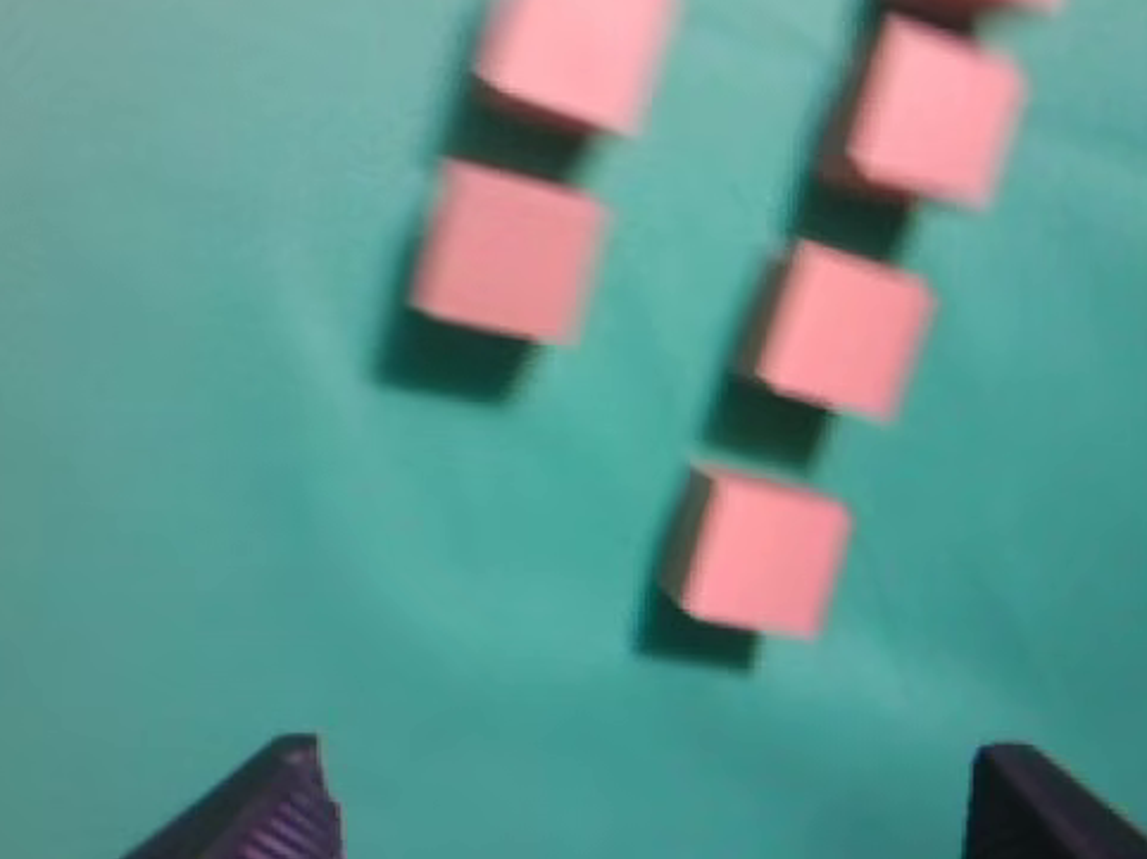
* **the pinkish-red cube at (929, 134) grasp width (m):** 0.034
